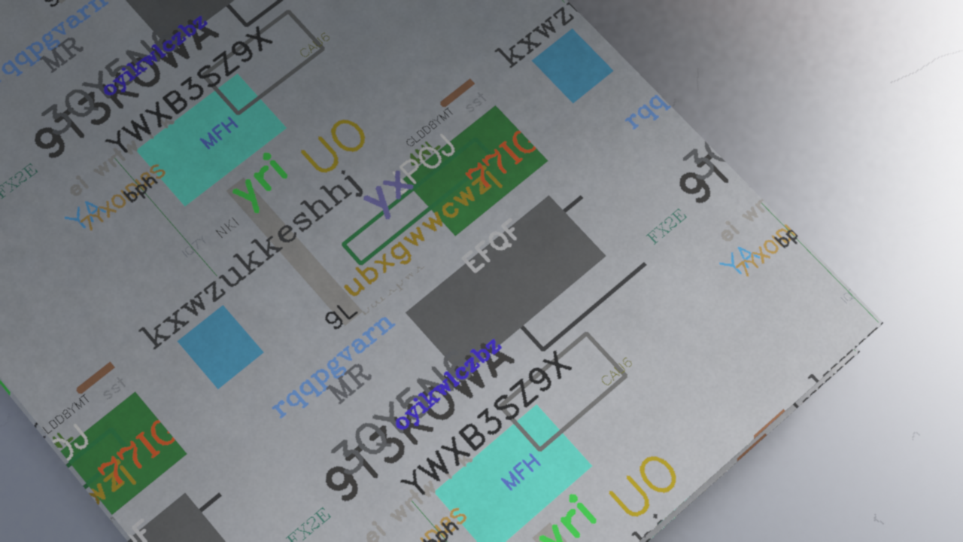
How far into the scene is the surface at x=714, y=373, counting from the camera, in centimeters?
41.0cm
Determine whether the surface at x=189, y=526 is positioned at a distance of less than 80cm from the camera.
yes
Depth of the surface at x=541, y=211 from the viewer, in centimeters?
42.3cm
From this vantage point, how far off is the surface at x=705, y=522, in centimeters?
42.5cm
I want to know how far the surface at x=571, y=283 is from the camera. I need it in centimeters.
41.7cm
